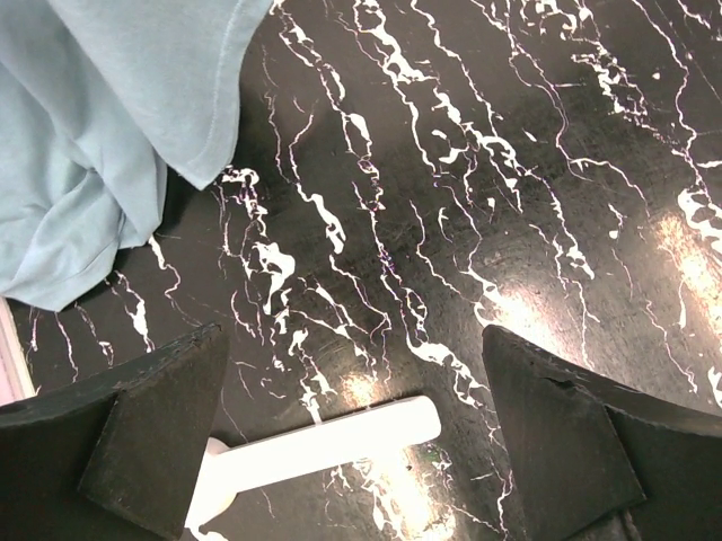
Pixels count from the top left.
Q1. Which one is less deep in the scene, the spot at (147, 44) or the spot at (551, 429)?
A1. spot at (551, 429)

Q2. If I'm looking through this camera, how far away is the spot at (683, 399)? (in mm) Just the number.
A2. 301

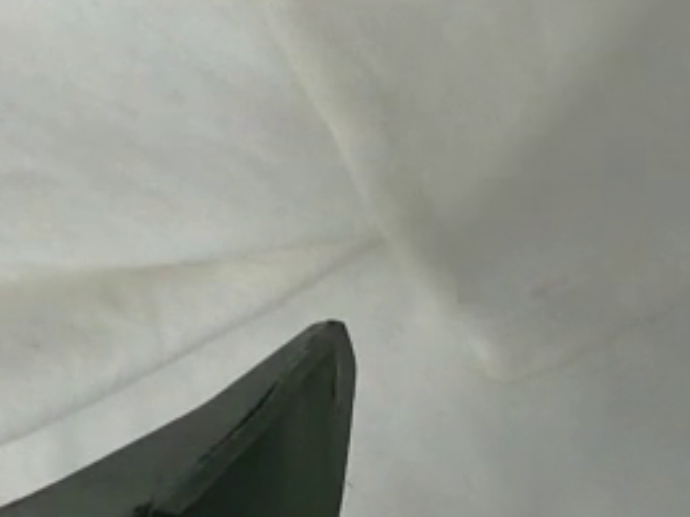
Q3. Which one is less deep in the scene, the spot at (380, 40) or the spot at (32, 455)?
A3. spot at (380, 40)

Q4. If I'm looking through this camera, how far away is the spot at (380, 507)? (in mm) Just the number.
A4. 217

